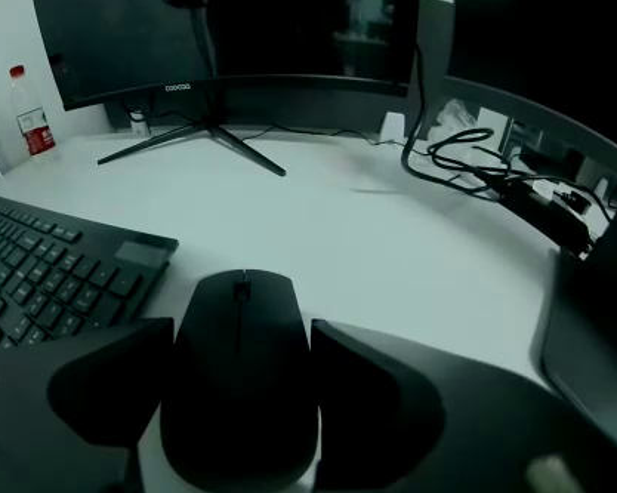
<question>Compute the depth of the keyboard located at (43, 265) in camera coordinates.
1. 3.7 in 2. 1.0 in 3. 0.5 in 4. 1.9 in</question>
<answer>1. 3.7 in</answer>
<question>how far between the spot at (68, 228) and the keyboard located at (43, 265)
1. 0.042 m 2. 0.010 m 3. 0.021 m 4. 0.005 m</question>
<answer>1. 0.042 m</answer>
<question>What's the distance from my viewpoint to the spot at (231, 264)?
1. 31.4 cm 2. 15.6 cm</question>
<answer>2. 15.6 cm</answer>
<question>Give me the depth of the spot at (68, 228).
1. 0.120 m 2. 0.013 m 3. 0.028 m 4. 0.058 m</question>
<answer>1. 0.120 m</answer>
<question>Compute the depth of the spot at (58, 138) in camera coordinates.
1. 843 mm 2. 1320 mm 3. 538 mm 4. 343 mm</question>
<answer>4. 343 mm</answer>
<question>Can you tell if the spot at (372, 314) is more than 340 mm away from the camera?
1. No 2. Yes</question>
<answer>1. No</answer>
